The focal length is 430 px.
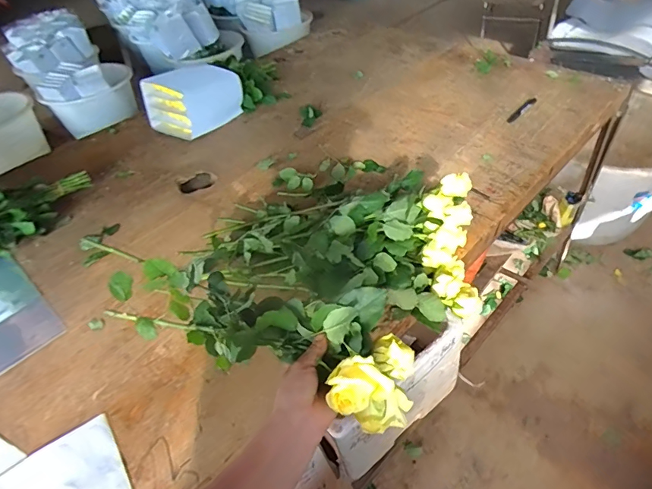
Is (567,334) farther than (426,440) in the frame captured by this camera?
Yes

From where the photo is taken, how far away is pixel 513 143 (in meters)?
1.050

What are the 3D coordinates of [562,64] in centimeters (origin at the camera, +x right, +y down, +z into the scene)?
(72.3, -54.9, 127.2)

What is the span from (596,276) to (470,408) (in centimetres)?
81.7

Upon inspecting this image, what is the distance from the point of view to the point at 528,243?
58.45 inches

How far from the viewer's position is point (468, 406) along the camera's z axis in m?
1.409

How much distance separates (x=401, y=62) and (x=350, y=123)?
0.368 meters

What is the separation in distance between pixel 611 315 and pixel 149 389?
5.371 feet

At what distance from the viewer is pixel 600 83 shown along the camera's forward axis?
1.148 m

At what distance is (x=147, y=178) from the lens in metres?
1.177

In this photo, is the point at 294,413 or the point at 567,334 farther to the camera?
the point at 567,334

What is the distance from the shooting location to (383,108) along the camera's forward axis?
123.6cm

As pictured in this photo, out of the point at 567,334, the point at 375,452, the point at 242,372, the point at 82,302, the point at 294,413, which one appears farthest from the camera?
the point at 567,334

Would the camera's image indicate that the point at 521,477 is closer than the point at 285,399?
No

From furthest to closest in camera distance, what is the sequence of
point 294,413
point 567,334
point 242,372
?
point 567,334 → point 242,372 → point 294,413

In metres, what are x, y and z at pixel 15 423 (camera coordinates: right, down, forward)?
(-0.485, 0.281, 0.713)

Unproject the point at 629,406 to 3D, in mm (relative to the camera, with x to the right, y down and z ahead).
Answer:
(993, 530, 1344)

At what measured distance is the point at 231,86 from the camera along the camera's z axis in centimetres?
130.4

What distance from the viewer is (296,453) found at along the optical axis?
398mm

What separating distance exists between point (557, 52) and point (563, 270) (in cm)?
87.9

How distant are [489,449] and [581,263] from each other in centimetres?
91.6

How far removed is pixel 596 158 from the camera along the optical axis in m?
1.348

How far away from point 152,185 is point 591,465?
1.489 m
